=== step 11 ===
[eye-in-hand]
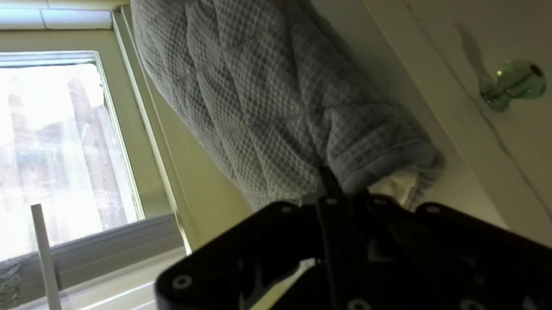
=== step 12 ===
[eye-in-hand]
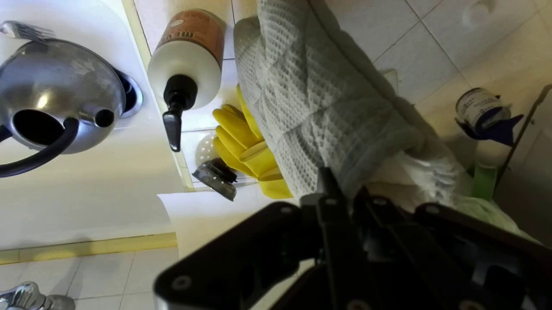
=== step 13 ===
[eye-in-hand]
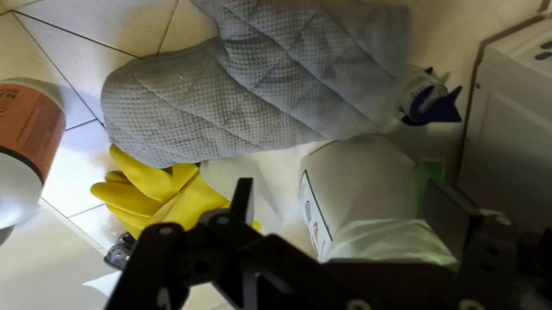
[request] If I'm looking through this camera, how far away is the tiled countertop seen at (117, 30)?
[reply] ~0.275 m
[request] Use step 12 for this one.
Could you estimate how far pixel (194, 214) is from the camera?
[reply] ~0.599 m
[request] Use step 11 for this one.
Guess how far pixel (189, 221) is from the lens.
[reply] ~0.427 m
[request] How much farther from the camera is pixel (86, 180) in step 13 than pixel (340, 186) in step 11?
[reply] 0.218 m
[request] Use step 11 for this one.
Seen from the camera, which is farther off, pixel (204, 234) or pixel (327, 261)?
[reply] pixel (204, 234)
